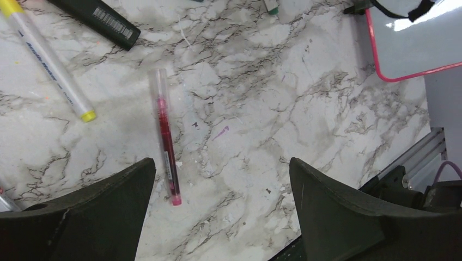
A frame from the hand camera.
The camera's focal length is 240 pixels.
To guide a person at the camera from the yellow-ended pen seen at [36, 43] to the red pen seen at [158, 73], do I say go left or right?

right

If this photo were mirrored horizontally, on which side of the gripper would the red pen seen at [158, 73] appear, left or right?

right

